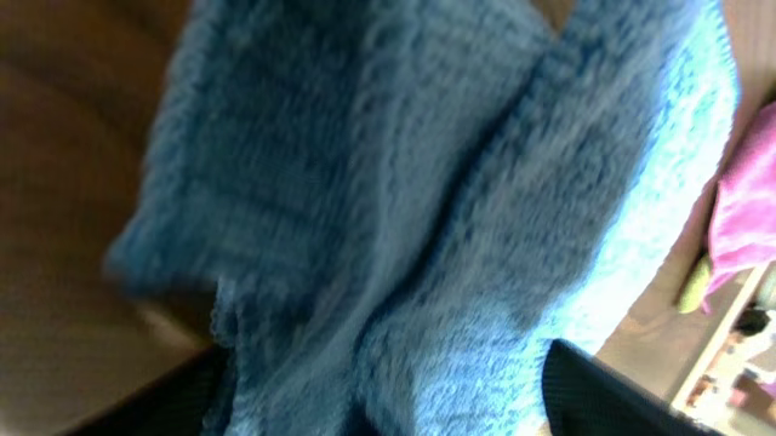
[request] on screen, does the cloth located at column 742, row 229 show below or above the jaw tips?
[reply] In the 2D image, the cloth located at column 742, row 229 is above the jaw tips.
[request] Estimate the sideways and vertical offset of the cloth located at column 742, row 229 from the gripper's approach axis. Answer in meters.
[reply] Move the gripper 0.320 m right and 0.092 m down.
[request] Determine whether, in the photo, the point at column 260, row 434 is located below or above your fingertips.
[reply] In the photo, the point at column 260, row 434 is below the fingertips.
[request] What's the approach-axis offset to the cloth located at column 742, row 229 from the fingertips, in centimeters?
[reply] 24.3 cm.
